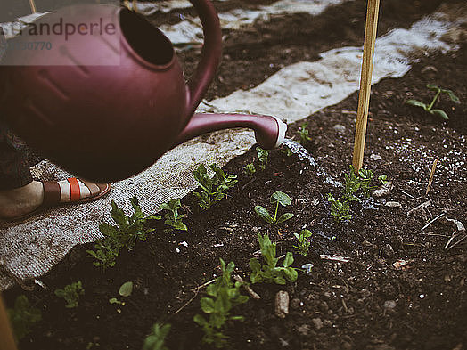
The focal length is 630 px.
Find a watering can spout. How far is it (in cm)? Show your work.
Location: (224, 121)
Edge pixels: (186, 126), (286, 129)
Size in the image = sqrt((286 - 186)^2 + (129 - 126)^2) = 100 px
Physical size ≈ 15.8 cm
Depth = focal length * physical size / size in the image = 630 * 15.8 / 100 = 99.5 cm
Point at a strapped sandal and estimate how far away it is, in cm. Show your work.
Location: (67, 194)
Edge pixels: (4, 218), (109, 183)
Size in the image = sqrt((109 - 4)^2 + (218 - 183)^2) = 111 px
Physical size ≈ 21.2 cm
Depth = focal length * physical size / size in the image = 630 * 21.2 / 111 = 120.3 cm
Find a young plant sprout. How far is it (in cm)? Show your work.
Location: (220, 305)
Edge pixels: (210, 343), (232, 261)
Size in the image = sqrt((232 - 210)^2 + (343 - 261)^2) = 85 px
Physical size ≈ 12.7 cm
Depth = focal length * physical size / size in the image = 630 * 12.7 / 85 = 94.1 cm
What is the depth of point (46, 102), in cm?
82.8
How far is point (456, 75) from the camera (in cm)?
180.7
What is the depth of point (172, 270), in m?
1.094
